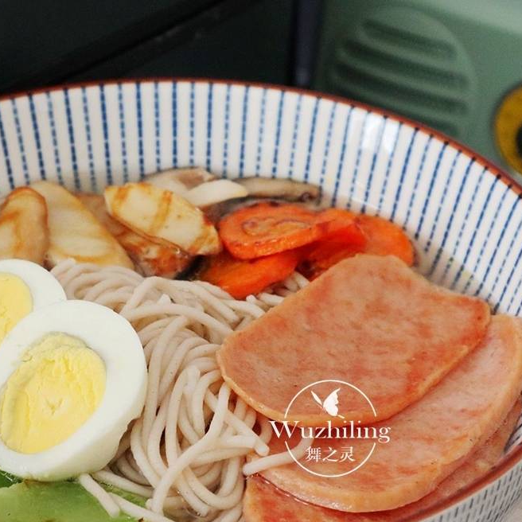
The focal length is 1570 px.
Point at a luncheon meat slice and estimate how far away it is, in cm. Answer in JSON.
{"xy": [354, 341], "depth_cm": 47.0}
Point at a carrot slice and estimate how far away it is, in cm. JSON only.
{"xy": [249, 272], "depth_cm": 51.8}
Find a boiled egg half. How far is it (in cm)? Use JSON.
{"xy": [61, 391], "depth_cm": 44.7}
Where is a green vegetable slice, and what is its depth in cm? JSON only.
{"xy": [50, 521], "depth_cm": 42.9}
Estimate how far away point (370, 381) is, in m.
0.454
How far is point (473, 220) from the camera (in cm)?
51.6
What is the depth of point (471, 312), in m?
0.482
